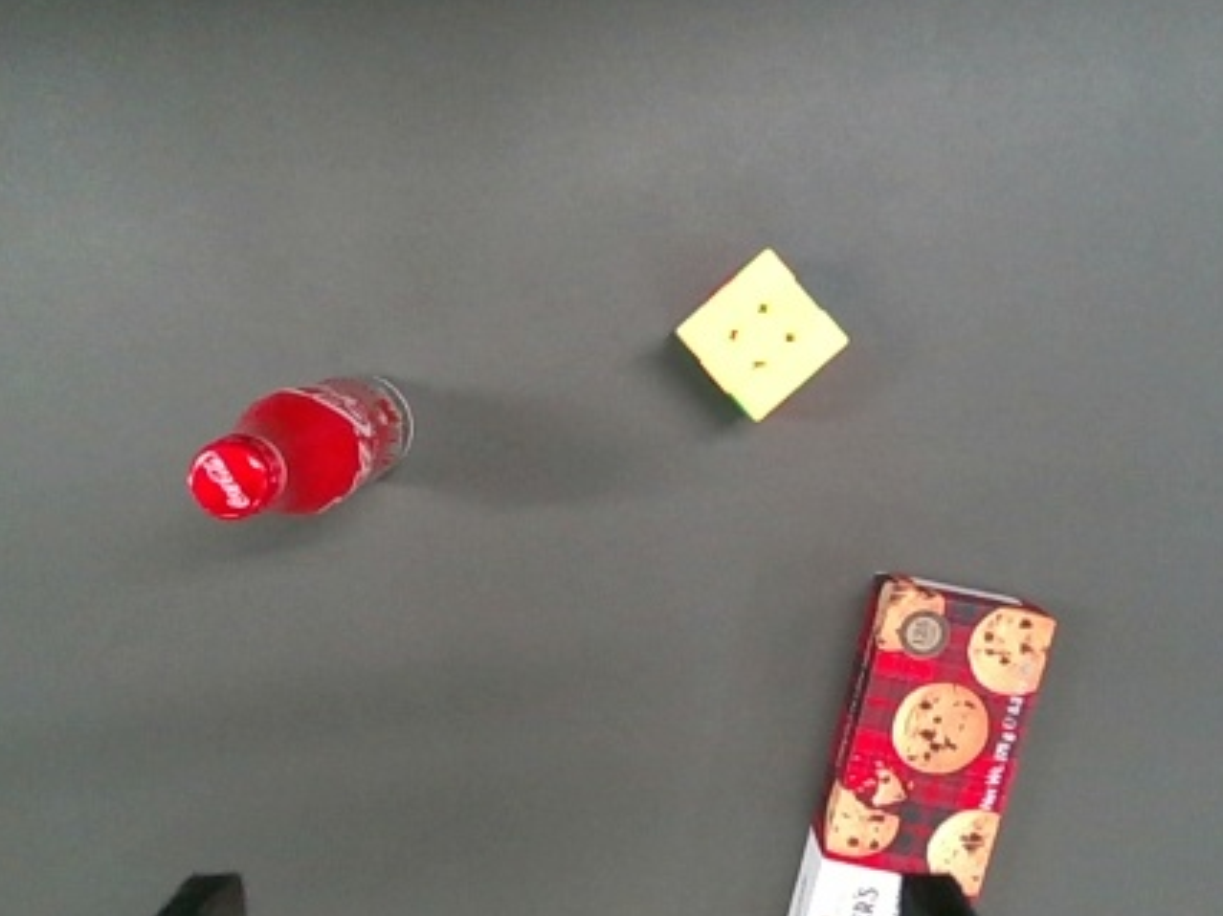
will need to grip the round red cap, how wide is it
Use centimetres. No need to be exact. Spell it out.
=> Three centimetres.
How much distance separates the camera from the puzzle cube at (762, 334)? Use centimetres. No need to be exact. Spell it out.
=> Fifty centimetres.
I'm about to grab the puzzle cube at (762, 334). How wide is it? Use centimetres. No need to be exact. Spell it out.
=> Six centimetres.
